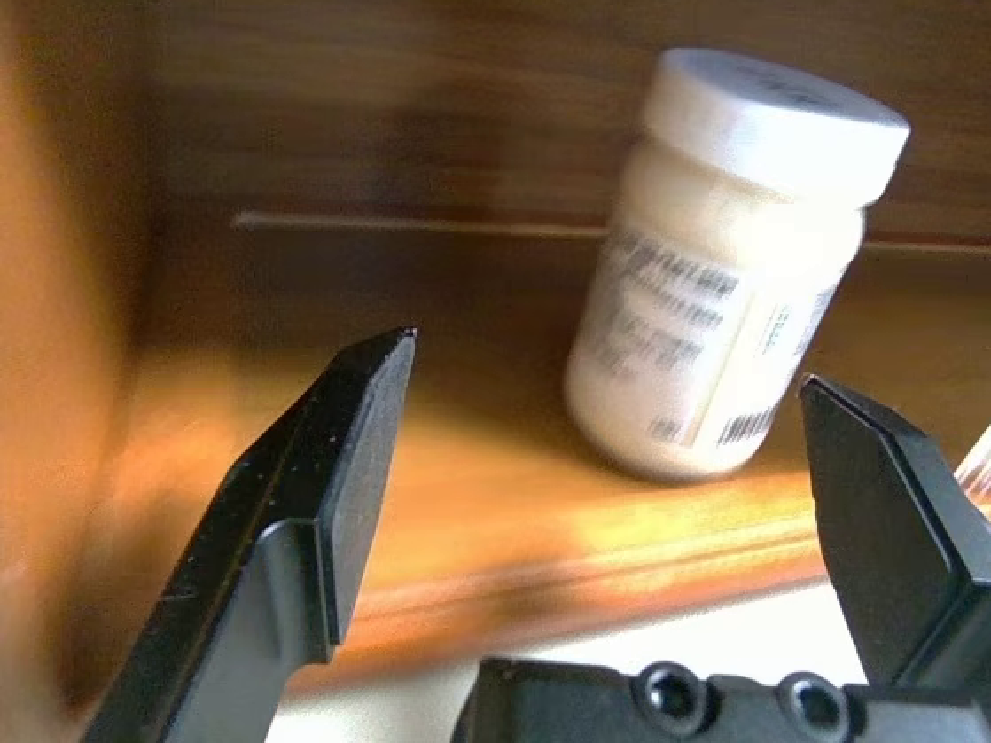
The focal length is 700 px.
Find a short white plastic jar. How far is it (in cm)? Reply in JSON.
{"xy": [738, 263], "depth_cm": 13.6}
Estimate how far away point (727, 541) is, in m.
0.16
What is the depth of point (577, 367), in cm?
17.4
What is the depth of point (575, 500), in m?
0.16
